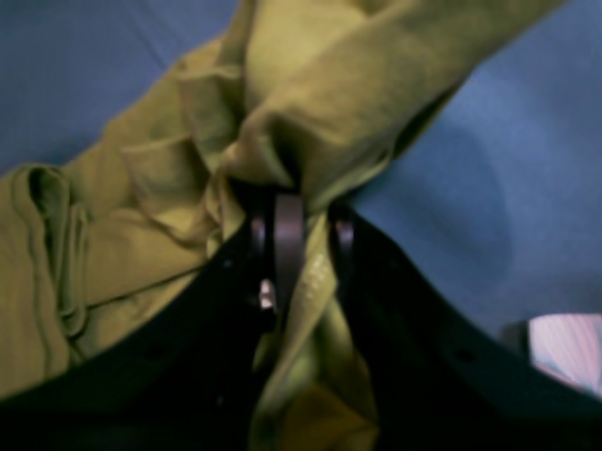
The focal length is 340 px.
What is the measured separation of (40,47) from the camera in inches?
9.06

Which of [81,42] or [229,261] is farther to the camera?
[81,42]

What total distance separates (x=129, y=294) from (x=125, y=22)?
0.531ft

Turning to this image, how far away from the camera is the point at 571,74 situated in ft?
0.430

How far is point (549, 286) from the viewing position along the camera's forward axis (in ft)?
0.430

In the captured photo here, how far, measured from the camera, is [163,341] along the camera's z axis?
6.1cm

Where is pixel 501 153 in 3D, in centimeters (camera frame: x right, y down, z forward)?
(8.2, -3.0, 13.8)

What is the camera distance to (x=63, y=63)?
22.2 centimetres

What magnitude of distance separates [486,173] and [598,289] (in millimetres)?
59

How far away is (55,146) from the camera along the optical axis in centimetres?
22.1

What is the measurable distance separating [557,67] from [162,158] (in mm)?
162

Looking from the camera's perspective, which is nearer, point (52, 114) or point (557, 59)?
point (557, 59)

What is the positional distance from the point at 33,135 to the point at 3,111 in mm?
37

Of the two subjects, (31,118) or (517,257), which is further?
(31,118)

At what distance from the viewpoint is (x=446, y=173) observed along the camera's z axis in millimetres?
145

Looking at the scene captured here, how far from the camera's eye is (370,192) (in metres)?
0.155

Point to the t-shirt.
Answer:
[317,93]

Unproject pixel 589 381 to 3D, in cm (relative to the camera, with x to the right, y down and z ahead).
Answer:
(10.9, 5.9, 12.5)
